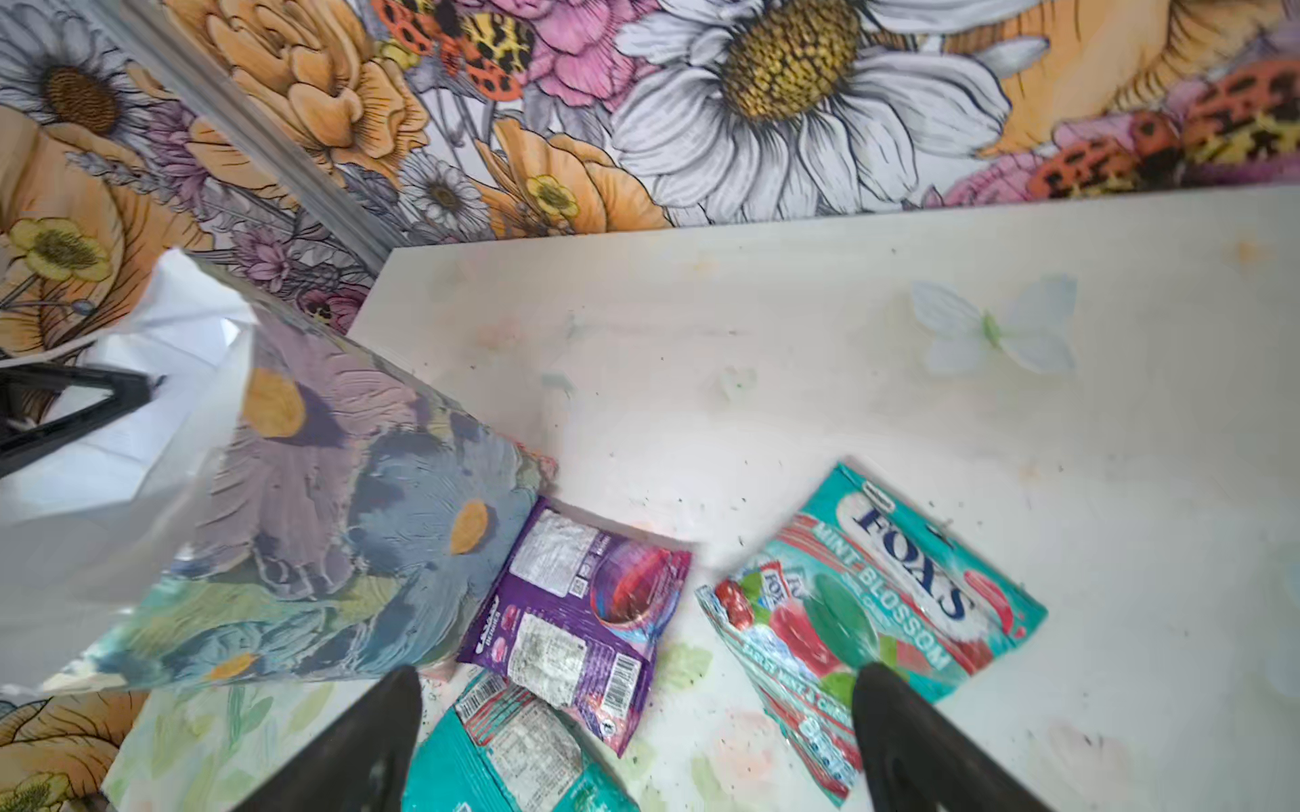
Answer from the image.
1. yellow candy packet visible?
No.
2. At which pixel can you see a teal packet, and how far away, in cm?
x=506, y=760, 31.4 centimeters
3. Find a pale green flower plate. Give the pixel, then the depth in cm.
No pale green flower plate in view, so I can't say.
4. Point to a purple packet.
x=584, y=611
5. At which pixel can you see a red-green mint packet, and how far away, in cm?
x=879, y=618, 27.0 centimeters
